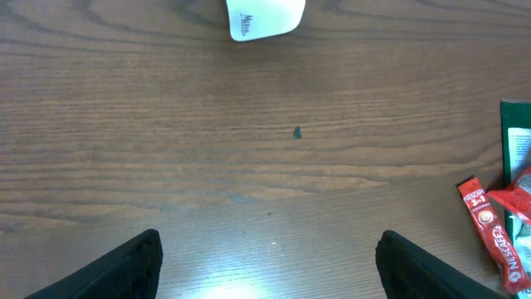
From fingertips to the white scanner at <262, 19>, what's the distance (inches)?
around 10.9 inches
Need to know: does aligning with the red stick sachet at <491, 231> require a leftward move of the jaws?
nope
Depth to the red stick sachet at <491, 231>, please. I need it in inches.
around 14.0 inches
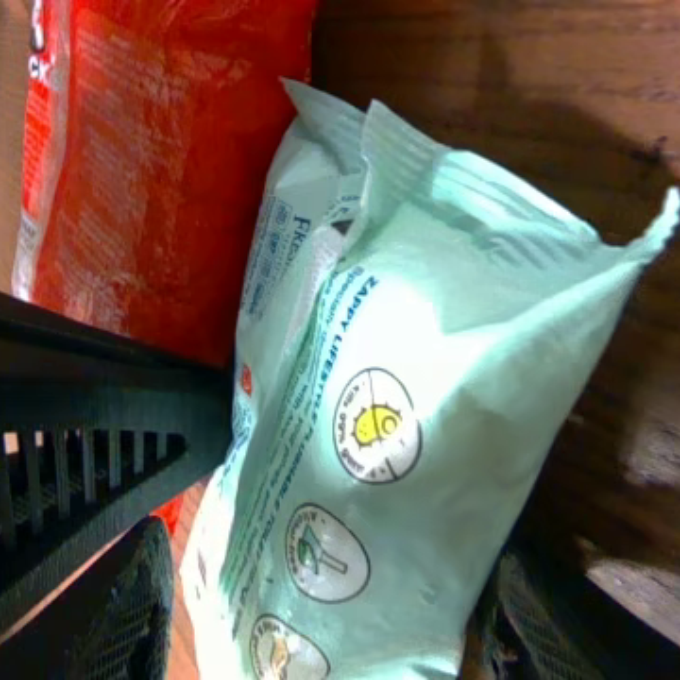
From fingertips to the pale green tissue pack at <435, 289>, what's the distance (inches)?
around 1.9 inches
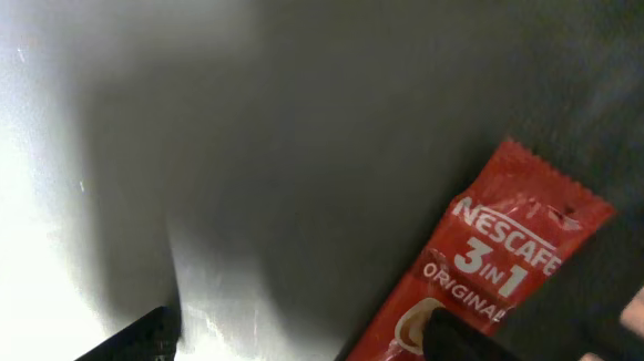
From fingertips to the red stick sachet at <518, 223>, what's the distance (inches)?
around 2.3 inches
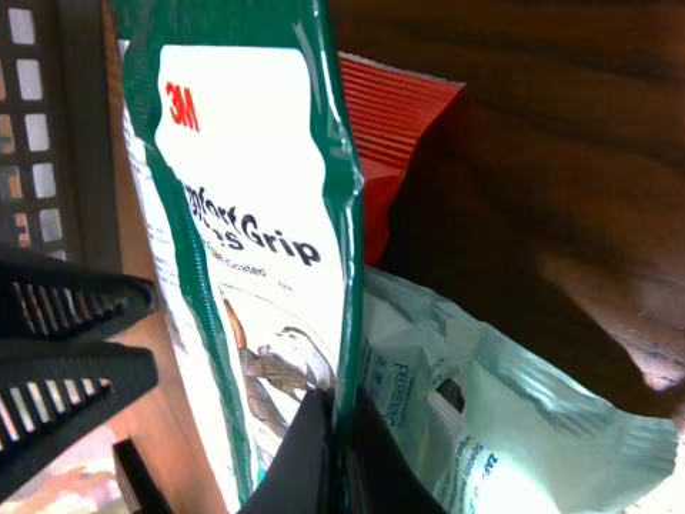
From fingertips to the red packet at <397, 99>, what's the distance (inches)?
around 3.2 inches
